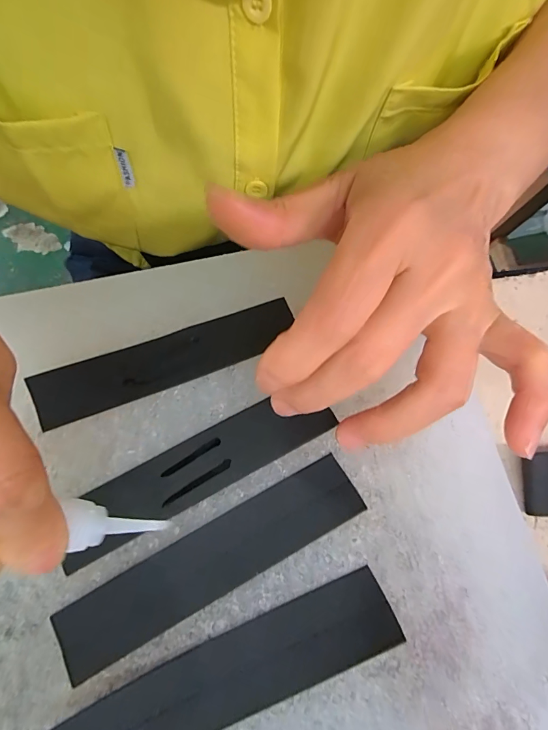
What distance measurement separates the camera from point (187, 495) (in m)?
0.162

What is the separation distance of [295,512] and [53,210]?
0.219 metres

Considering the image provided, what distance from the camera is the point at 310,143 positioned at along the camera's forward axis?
0.670 feet

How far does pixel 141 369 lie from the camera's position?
18.2cm

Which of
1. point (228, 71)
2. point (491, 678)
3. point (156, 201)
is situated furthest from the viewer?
point (156, 201)

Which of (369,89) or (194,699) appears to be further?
(369,89)

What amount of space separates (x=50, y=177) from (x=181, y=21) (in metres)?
0.102

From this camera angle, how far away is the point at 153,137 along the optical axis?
19.1cm

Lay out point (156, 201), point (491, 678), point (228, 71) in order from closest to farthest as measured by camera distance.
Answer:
point (491, 678) → point (228, 71) → point (156, 201)

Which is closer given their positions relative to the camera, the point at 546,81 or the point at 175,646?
the point at 175,646

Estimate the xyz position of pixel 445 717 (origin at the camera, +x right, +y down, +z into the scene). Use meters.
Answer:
(0.060, 0.124, 0.134)

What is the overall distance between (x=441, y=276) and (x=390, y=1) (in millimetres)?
129

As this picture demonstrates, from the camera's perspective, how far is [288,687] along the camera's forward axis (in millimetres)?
135

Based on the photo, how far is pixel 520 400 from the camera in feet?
0.422

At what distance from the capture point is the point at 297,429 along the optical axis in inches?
6.62

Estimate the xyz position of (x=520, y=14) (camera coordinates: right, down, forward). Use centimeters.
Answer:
(12.9, -18.3, 20.0)

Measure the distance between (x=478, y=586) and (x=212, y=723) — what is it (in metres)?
0.109

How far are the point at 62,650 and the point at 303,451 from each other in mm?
119

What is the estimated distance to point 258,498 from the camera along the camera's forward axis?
0.161 metres

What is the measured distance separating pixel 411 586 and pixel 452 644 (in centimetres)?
2.3

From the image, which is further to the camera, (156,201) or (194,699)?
(156,201)

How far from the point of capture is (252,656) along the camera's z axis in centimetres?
14.1

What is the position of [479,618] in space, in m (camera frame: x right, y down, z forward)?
(0.077, 0.095, 0.143)
